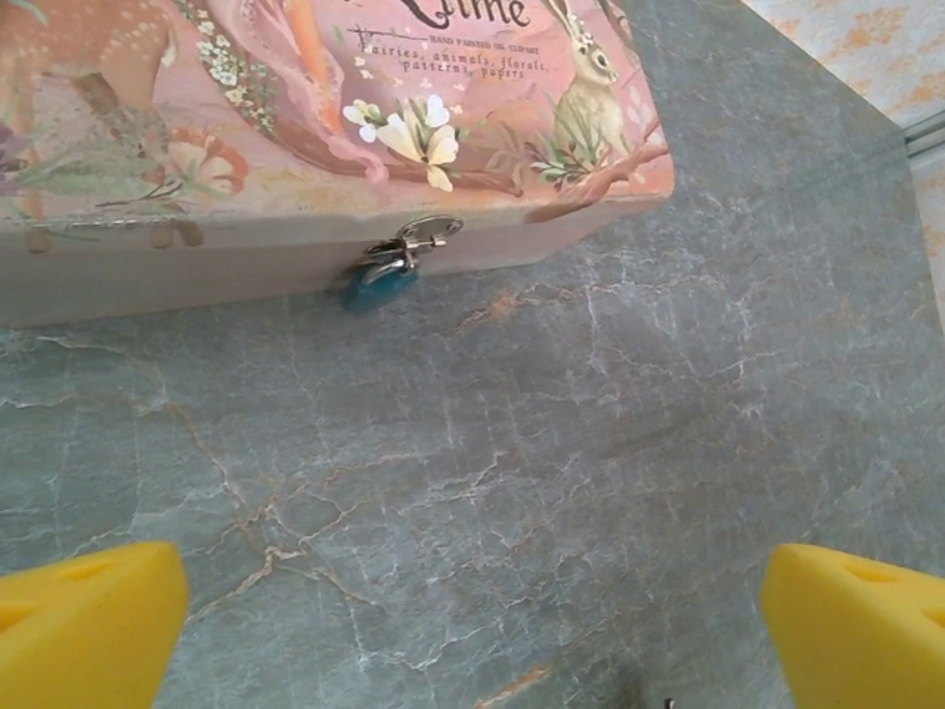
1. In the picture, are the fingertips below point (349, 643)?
No.
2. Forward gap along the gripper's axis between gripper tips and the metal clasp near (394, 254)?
117 mm.
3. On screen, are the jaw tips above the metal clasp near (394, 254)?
No.
